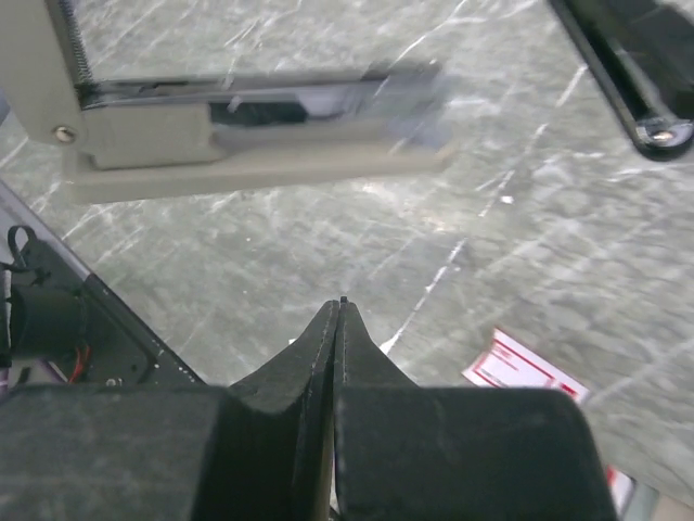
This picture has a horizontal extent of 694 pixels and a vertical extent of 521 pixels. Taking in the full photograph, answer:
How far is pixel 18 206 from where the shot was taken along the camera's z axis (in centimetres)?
45.0

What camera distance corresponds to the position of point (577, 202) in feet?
0.952

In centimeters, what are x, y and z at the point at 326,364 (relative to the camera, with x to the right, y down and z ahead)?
(-0.6, 2.2, 9.1)

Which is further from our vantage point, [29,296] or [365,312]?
[29,296]

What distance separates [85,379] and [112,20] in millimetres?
373

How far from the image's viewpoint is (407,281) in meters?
0.316

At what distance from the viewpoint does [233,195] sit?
0.373m

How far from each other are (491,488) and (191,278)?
0.376 meters

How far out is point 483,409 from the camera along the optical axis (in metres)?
0.033

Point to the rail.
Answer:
[249, 121]

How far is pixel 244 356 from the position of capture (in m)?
0.346

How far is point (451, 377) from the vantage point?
0.297 metres

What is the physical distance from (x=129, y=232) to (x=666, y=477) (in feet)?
1.489

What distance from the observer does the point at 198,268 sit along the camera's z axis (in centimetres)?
37.2

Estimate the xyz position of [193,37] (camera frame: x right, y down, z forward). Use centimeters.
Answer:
(-15.9, -21.7, 41.6)

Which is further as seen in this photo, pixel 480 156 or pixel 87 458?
pixel 480 156

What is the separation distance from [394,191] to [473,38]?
13.5 centimetres

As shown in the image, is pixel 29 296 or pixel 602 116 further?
pixel 29 296
